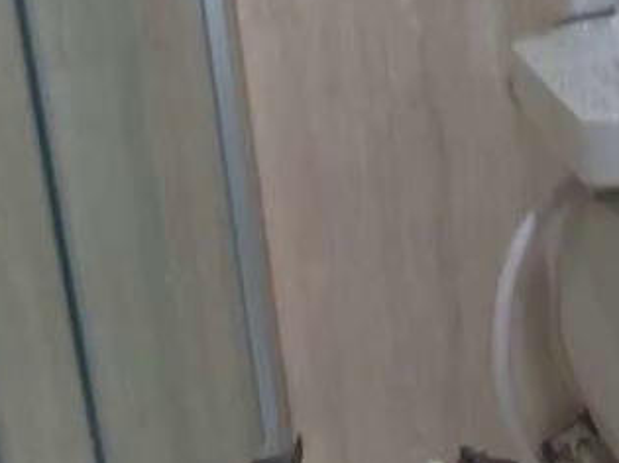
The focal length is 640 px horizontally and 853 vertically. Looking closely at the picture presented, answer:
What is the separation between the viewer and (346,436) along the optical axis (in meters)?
0.756

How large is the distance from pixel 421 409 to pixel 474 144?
0.242m

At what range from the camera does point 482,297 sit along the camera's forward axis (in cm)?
75.2

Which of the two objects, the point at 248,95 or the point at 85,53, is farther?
the point at 248,95

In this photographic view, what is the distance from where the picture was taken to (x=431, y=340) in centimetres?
74.5

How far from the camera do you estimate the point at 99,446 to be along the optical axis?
559 millimetres

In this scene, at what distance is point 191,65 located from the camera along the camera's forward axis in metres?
0.751

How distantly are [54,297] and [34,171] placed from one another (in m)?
0.074

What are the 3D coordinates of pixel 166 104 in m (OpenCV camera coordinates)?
(-0.154, -0.103, 0.719)

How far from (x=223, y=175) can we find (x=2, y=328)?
1.233ft

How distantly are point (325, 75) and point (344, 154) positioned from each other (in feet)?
0.242

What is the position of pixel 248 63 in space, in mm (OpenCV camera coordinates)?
(-71, -150, 785)

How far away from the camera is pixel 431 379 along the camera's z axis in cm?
74.6

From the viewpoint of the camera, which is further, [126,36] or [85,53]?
[126,36]

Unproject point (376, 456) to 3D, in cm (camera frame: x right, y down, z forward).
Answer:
(8.0, 20.1, 75.0)

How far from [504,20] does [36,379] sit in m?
0.562

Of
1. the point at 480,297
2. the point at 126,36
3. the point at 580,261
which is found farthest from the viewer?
the point at 480,297

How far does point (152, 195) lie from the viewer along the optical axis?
69.6 centimetres

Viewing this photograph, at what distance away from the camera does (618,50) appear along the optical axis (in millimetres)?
415

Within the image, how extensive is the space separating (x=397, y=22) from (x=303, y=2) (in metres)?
0.113

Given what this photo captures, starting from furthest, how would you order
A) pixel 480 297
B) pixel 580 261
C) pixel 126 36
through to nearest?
pixel 480 297 > pixel 126 36 > pixel 580 261

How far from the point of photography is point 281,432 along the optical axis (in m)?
0.774

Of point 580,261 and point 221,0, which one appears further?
point 221,0
